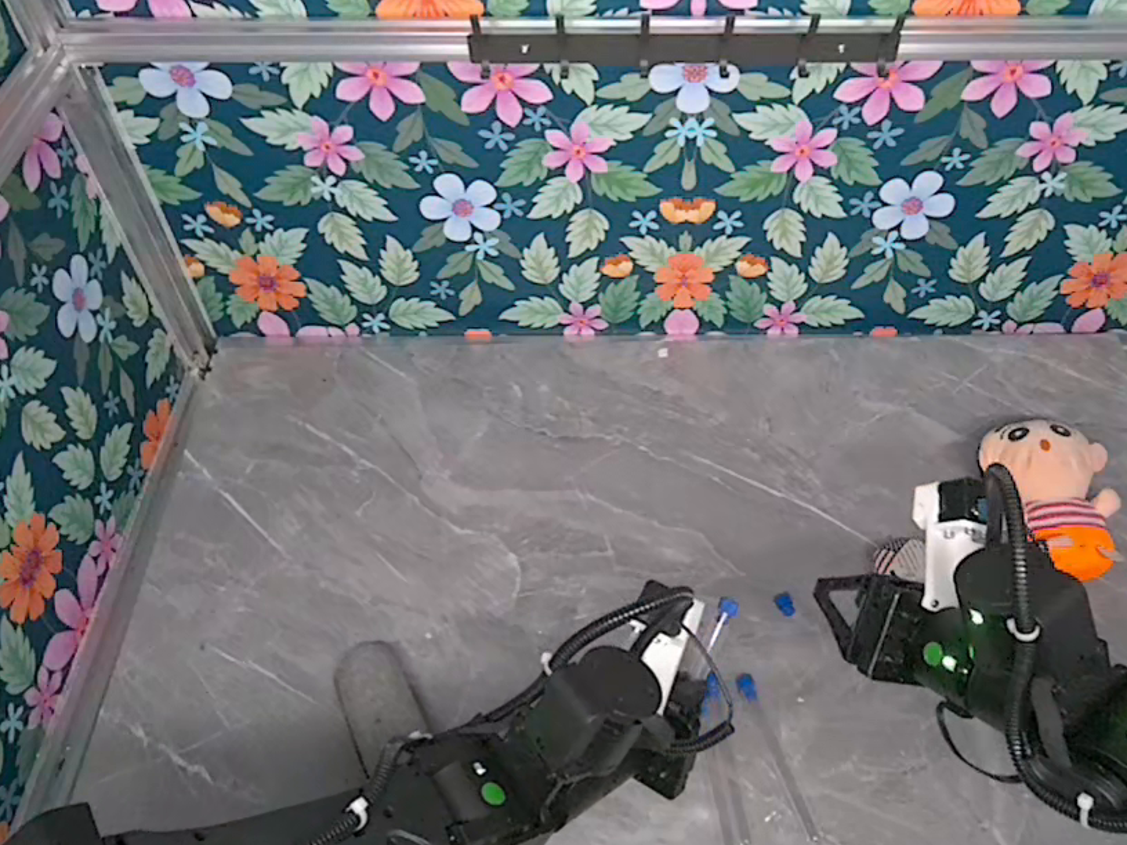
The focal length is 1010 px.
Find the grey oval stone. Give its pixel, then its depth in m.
(379, 699), 0.910 m
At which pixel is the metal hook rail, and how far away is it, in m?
(562, 49), 0.942 m
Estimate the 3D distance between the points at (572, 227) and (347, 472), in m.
0.372
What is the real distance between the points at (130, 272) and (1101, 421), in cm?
111.1
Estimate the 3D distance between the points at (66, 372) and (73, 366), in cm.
1.3
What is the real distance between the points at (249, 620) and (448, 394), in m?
0.333
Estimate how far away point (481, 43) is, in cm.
93.2
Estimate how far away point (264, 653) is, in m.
0.972
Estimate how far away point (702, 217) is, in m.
1.136
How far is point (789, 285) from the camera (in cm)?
120.2
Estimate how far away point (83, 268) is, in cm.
104.7
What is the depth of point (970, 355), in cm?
122.6
